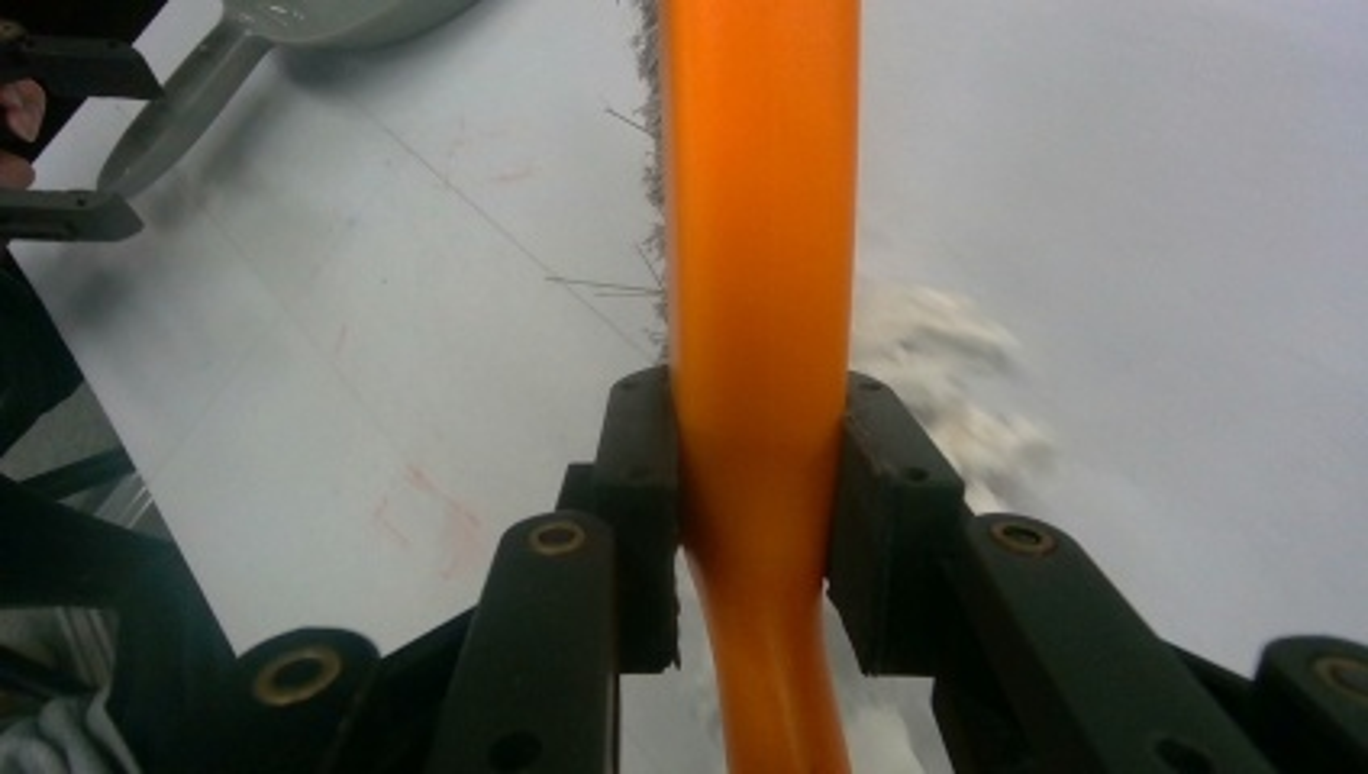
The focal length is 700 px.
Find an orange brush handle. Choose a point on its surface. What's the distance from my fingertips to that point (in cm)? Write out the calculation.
Where the fingertips would meet: pixel (738, 427), depth ≈ 11.2 cm
Orange brush handle: pixel (756, 56), depth ≈ 7.7 cm
Forward = object depth - fingertip depth = 7.7 - 11.2 = -3.5 cm
Right of the fingertips ≈ -0.1 cm
Down from the fingertips ≈ -4.3 cm
Distance = sqrt(forward^2 + right^2 + down^2) = sqrt((-3.5)^2 + (-0.1)^2 + (-4.3)^2) = 5.5 cm
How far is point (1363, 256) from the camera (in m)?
0.178
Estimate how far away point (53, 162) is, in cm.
41.0
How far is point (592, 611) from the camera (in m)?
0.061
